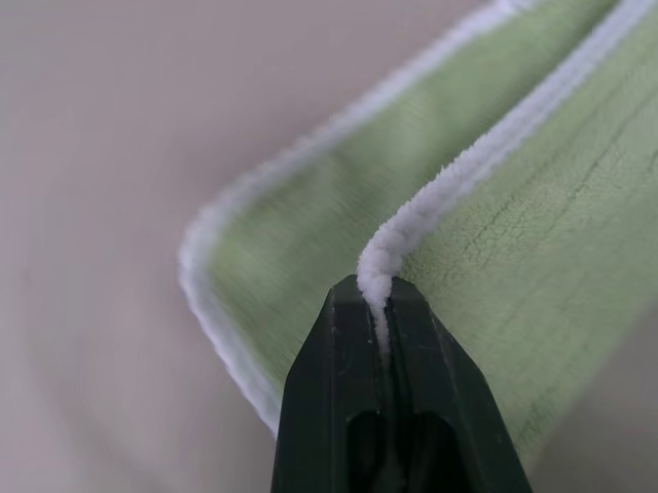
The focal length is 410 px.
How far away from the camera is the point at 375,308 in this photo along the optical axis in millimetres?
77

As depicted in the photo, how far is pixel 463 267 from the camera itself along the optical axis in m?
0.100

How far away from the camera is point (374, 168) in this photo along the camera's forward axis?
118 mm

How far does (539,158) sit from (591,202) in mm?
18

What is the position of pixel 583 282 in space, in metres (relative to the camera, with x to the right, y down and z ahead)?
(0.066, 0.009, 0.104)

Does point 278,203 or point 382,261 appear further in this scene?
point 278,203

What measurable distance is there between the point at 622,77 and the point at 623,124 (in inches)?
0.70

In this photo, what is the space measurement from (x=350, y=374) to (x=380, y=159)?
0.073m

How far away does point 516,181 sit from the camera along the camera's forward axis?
108 mm

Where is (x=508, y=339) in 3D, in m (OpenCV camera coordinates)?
(0.043, 0.022, 0.097)

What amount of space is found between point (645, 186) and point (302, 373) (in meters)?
0.110

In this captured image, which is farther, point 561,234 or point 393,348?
point 561,234

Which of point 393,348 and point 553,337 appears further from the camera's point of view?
point 553,337

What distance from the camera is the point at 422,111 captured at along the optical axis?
128 mm

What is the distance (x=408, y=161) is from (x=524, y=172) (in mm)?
31

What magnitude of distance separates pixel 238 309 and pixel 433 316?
0.055 metres

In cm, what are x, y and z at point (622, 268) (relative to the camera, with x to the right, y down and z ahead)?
(7.8, 0.5, 10.6)

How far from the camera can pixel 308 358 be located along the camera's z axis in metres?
0.067

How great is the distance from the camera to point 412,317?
2.83 inches

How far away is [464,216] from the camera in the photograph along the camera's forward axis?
0.104 meters

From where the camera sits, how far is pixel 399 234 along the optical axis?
0.305 feet
